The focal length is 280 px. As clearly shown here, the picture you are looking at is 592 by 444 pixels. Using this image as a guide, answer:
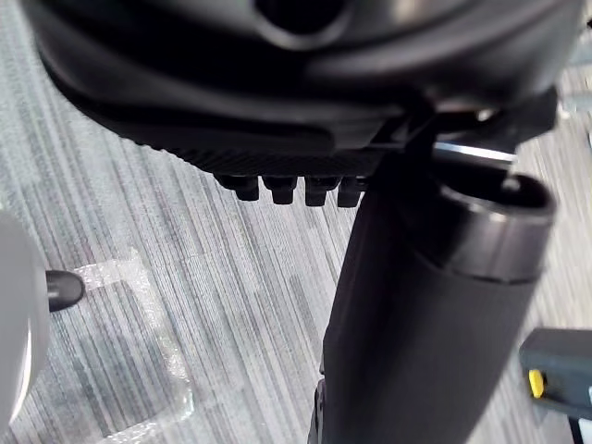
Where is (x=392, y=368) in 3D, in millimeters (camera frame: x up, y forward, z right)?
(-28, 57, 18)

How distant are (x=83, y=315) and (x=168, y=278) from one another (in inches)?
5.79

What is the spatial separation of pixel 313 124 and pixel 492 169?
35mm

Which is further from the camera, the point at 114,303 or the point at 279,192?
the point at 114,303

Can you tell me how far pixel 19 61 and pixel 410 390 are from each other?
74.2 centimetres

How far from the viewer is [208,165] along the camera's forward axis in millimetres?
76

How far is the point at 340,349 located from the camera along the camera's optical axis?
6.9 centimetres

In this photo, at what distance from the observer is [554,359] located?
113.2cm

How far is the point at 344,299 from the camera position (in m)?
0.07

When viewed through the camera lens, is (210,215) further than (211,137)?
Yes

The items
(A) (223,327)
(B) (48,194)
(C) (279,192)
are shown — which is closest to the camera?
(C) (279,192)

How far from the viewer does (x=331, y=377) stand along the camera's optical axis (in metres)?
0.07

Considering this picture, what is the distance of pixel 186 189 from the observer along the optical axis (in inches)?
22.77

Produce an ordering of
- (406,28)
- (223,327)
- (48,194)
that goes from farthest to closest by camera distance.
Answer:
(223,327) → (48,194) → (406,28)

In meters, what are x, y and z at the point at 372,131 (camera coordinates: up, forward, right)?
(0.021, 0.055, 0.013)

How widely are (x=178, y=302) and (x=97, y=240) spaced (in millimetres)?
184

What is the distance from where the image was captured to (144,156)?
54.5cm

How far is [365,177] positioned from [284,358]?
0.68m

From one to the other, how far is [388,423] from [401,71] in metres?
0.07

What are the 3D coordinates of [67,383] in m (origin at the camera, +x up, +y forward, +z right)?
(-0.256, 0.471, -0.415)

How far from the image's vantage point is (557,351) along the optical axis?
45.62 inches

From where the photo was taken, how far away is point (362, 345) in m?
0.06

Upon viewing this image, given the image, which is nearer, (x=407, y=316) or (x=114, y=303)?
(x=407, y=316)
